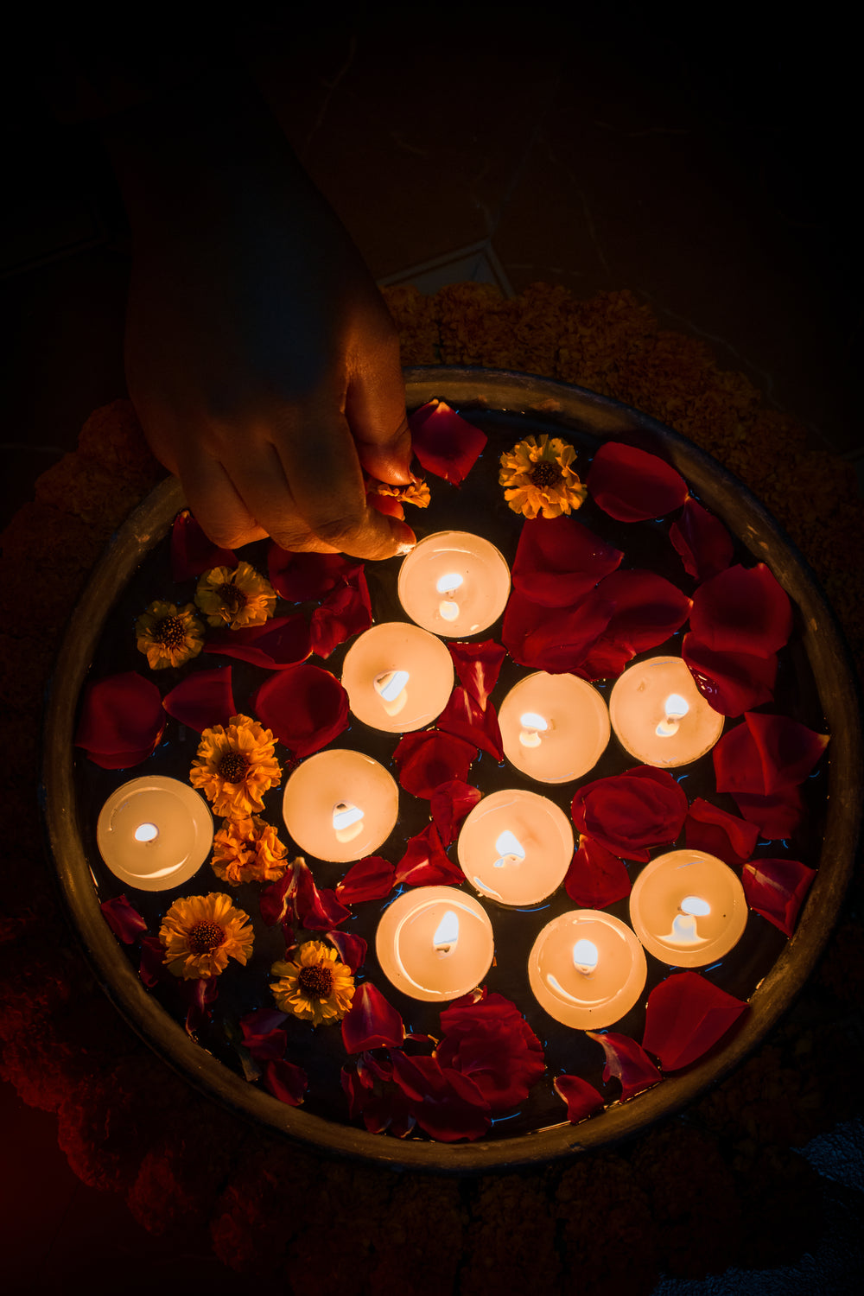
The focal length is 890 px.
**What's the distance to the dark red petal seen at <560, 562> from the camera position? Report lengths in metres.**
0.294 metres

**If I'm looking through this camera, how far away is the yellow marigold flower seen at <236, 766>? Report lengths in metres.**
0.289 metres

**Please tell me the depth of the lit tealight candle seen at <688, 909> as seen from the camera. Report lengths in metres.**
0.284 metres

**Compute the depth of the white wax candle seen at <516, 847> in camera coordinates. Report lengths in metres.**
0.286 metres

**Estimate the distance from the camera to point <315, 458>. Report lengths in metres.**
0.244 metres

